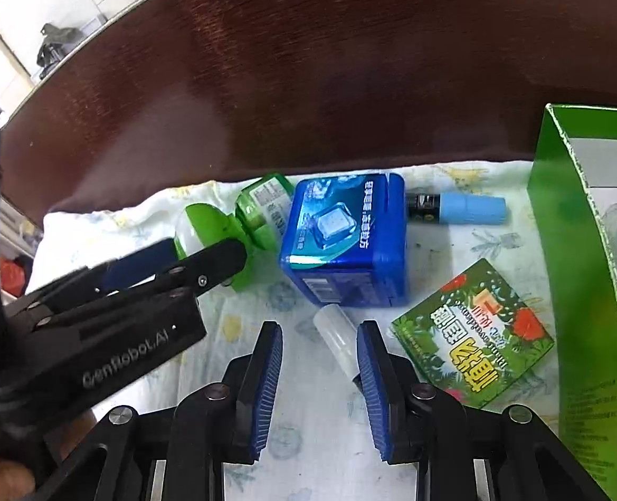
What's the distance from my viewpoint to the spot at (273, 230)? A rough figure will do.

roughly 19 cm

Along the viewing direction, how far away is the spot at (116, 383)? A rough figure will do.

roughly 9 cm

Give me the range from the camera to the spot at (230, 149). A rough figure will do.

roughly 24 cm

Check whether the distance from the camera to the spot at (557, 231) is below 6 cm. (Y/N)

N

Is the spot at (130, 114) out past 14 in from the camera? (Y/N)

N

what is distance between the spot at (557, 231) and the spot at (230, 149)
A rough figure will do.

roughly 23 cm

